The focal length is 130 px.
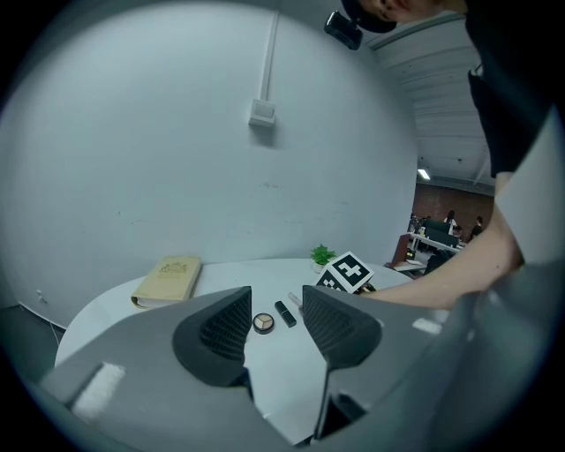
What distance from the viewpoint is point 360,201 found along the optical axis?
2.508ft

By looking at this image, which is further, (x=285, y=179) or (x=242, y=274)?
(x=285, y=179)

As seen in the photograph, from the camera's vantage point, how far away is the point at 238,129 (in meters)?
0.407

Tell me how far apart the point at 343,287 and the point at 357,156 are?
77.7 centimetres

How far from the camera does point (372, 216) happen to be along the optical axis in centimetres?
86.8

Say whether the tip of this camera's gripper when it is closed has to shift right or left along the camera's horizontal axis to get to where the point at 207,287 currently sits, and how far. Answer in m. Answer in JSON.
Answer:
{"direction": "left", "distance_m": 0.236}

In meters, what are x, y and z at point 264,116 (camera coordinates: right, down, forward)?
(-0.051, -0.378, 0.387)

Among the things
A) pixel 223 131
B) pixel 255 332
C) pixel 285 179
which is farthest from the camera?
pixel 285 179

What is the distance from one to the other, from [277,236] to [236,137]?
1.407 ft

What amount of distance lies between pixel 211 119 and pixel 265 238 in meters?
0.505

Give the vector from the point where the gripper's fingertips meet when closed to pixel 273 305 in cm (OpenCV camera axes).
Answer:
(-2.5, 17.4, 23.0)

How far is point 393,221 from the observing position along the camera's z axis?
3.512ft

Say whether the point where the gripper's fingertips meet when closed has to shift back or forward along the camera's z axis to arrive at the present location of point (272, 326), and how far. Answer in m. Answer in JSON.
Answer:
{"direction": "forward", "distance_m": 0.150}

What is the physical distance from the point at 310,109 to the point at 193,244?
75.3 cm

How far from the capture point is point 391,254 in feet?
4.196

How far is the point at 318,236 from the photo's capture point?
684 millimetres

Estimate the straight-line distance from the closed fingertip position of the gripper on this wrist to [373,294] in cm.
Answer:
17.3

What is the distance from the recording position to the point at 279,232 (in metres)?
0.585

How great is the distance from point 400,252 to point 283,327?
78.48 inches

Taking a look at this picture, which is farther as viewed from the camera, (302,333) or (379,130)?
(379,130)

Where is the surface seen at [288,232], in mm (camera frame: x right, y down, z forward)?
(41, 38, 603)

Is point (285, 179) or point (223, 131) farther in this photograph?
point (285, 179)

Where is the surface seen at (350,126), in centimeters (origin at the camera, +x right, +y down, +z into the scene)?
(40.1, -54.6, 59.1)

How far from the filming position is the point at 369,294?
0.182 meters

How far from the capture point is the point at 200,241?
18.16 inches

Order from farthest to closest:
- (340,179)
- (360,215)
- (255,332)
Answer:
(360,215) → (340,179) → (255,332)

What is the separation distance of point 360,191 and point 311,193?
0.391 metres
